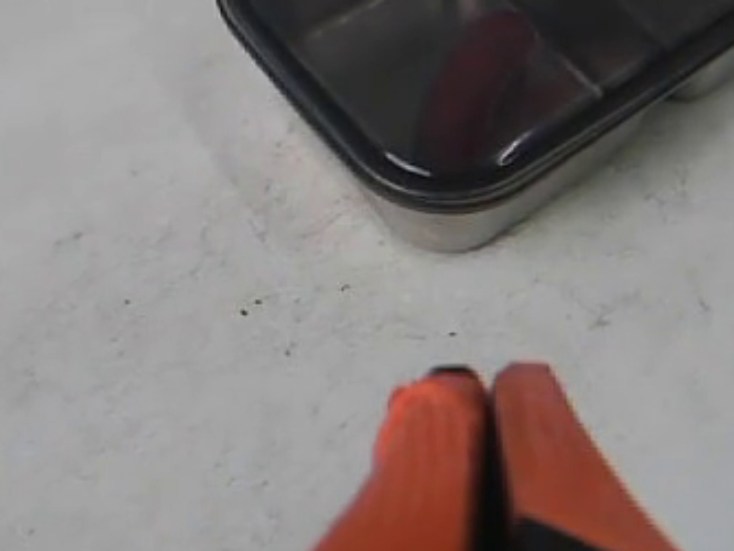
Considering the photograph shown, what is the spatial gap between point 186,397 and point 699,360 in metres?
0.178

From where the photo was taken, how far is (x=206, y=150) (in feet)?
1.410

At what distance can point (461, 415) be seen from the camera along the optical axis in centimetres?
10.3

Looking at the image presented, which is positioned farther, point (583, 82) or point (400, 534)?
point (583, 82)

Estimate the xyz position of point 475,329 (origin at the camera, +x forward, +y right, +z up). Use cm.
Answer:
(38.9, 3.9, -1.9)

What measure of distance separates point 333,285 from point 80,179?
0.108m

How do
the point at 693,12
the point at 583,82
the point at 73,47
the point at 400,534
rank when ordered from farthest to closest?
the point at 73,47
the point at 583,82
the point at 693,12
the point at 400,534

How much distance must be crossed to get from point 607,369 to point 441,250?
0.073 m

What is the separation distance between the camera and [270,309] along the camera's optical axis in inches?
15.67

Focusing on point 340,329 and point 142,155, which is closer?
point 340,329

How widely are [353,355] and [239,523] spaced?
0.066 m

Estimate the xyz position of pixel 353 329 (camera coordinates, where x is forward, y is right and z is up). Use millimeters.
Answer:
(393, -4, -19)

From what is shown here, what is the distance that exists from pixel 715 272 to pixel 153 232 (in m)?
0.209

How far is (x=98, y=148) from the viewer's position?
1.420 ft

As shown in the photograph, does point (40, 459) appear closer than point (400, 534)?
No

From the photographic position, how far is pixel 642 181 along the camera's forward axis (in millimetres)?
412

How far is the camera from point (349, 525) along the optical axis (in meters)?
0.087

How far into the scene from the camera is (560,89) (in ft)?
1.371

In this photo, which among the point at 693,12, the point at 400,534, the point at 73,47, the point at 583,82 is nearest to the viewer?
the point at 400,534

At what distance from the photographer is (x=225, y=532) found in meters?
0.365

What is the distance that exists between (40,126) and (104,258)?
0.067 meters

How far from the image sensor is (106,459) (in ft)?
1.240

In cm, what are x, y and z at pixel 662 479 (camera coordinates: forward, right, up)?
(36.2, 9.8, -6.7)
